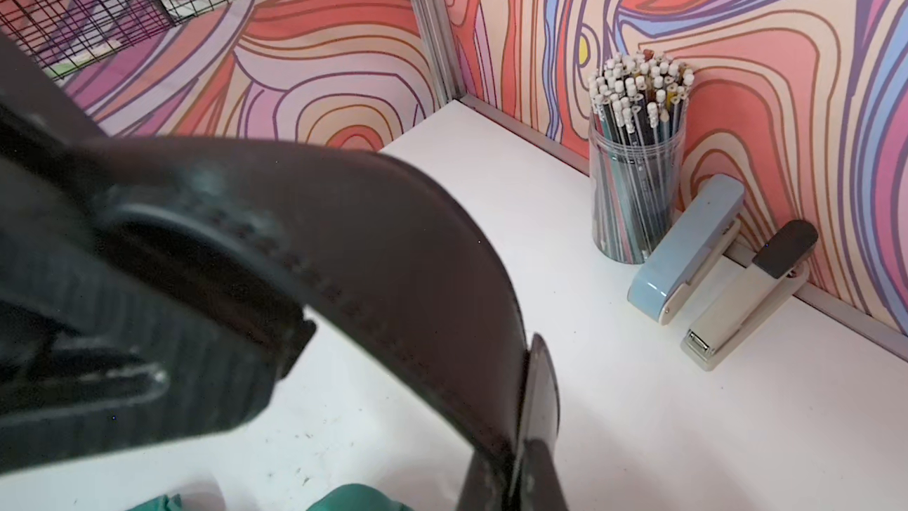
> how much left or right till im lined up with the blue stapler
right: 141 millimeters
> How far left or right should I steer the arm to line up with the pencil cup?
right: 99 millimeters
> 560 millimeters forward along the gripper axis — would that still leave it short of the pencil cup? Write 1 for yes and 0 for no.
0
